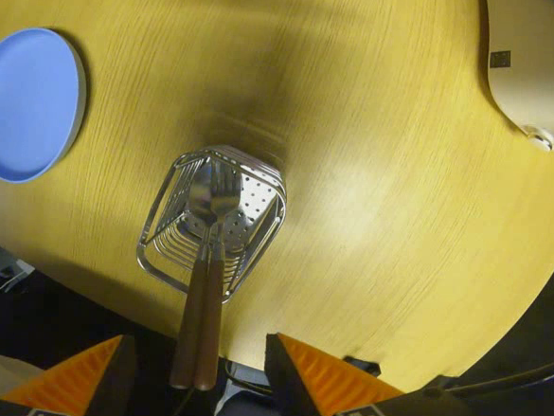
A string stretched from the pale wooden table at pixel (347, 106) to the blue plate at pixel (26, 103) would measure 35 centimetres.
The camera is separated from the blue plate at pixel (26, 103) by 25 centimetres.
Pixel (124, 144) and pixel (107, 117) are 4 centimetres apart.
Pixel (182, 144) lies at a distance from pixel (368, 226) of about 19 centimetres.
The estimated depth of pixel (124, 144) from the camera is 27 centimetres.
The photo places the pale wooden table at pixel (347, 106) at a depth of 25 centimetres.
